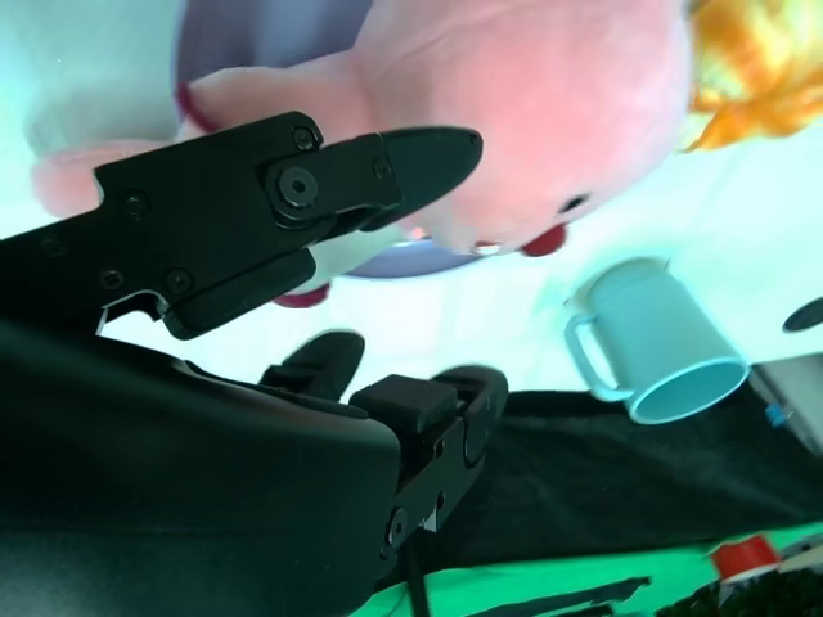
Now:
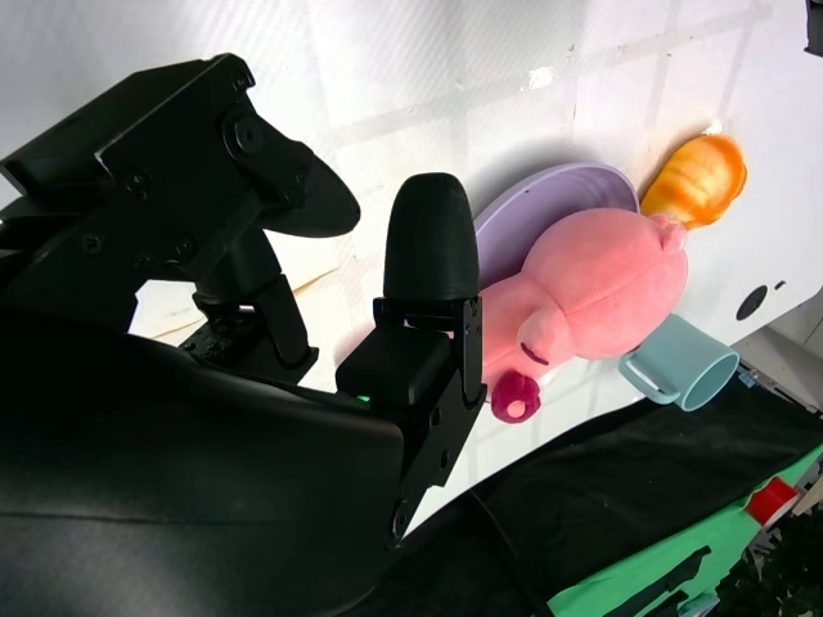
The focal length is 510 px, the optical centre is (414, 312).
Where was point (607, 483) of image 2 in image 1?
[552, 472]
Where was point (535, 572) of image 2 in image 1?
[430, 537]
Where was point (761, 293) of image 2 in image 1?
out of view
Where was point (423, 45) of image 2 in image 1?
out of view
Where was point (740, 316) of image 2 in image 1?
[789, 327]
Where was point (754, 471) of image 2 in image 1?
[738, 519]
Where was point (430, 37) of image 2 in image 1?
out of view
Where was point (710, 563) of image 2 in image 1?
[648, 593]
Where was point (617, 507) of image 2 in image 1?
[553, 502]
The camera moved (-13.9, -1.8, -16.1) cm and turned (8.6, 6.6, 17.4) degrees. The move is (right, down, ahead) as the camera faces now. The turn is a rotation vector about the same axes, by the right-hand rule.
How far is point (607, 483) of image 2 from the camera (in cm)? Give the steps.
Match in image 1: (552, 472)
Lens distortion: small
Without the rotation = (552, 472) rotated by (-8.6, -6.6, -17.4) degrees = (551, 511)
Disparity in x = 551 - 607 = -56 px
Pixels from centre = 551 - 414 = 137 px
Depth = (focal length * move right - pixels from centre * move ahead) / disparity = (510 * (-13.9) - 137 * (-16.1)) / (-56) = (-7089 - (-2205.7)) / (-56) = -4883.3 / (-56) = 87.2 cm
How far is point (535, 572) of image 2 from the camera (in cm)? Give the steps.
Match in image 1: (430, 537)
Lens distortion: small
Without the rotation = (430, 537) rotated by (-8.6, -6.6, -17.4) degrees = (455, 626)
Disparity in x = 455 - 535 = -80 px
Pixels from centre = 455 - 414 = 41 px
Depth = (focal length * move right - pixels from centre * move ahead) / disparity = (510 * (-13.9) - 41 * (-16.1)) / (-80) = (-7089 - (-660.1)) / (-80) = -6428.9 / (-80) = 80.4 cm
